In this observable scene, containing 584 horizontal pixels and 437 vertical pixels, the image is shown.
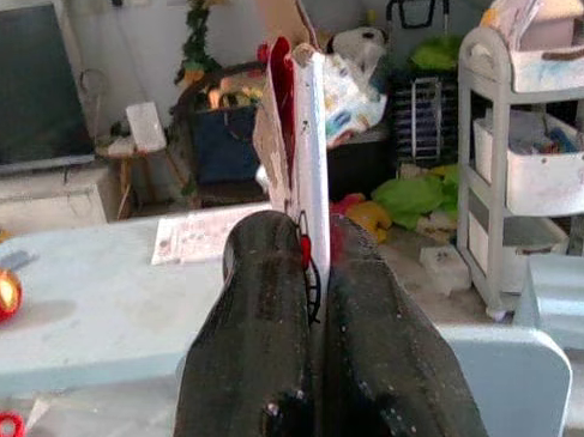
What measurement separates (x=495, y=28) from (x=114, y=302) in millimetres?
1082

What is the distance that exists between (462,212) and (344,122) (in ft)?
1.628

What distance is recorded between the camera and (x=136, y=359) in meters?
0.740

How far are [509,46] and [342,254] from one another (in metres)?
1.241

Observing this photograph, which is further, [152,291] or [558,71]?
[558,71]

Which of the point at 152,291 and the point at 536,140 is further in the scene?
the point at 536,140

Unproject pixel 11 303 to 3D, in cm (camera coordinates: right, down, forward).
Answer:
(-48.6, 14.8, 82.5)

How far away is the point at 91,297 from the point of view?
0.888m

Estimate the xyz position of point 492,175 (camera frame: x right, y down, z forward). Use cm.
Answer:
(50.1, -10.9, 124.8)

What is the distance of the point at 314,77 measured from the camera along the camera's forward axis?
70mm

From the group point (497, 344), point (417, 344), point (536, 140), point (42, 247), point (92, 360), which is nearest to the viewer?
point (417, 344)

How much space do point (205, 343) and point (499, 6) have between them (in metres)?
1.400

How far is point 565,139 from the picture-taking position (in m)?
1.287

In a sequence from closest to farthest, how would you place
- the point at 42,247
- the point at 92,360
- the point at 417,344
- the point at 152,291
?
the point at 417,344 → the point at 92,360 → the point at 152,291 → the point at 42,247

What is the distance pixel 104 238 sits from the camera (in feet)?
3.546

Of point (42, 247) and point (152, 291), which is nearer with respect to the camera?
point (152, 291)

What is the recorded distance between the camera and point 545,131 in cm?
136.7

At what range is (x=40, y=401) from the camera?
49.82 inches

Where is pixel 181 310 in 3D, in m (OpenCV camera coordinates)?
(-0.188, 0.157, 0.830)

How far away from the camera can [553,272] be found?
1.110 m

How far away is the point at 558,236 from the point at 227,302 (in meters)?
1.480

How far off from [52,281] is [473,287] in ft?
3.751

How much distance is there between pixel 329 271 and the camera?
0.246 feet
